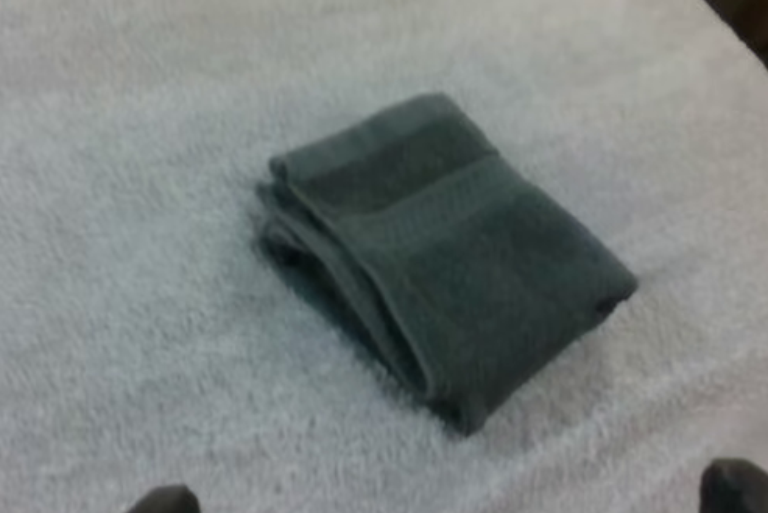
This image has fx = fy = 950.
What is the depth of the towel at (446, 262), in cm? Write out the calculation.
Actual size ≈ 15.0 cm
Edges: (319, 142), (548, 359)
Size in the image = sqrt((548 - 319)^2 + (359 - 142)^2) = 315 px
Distance from the camera = focal length * actual size / size in the image = 950 * 15.0 / 315 = 45.2 cm
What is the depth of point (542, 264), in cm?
44.2
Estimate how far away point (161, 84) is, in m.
0.456
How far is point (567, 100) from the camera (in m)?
0.568
